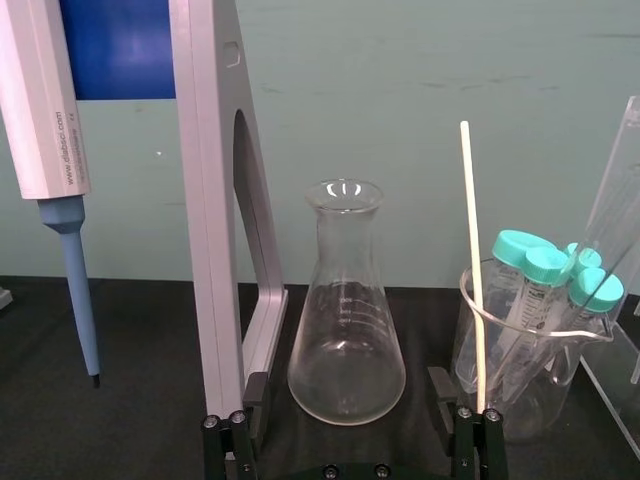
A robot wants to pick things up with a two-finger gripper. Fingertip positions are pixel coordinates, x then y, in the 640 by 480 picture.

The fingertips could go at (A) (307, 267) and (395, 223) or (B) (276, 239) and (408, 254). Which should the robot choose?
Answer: A

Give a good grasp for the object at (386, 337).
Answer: [[313, 264], [386, 224]]

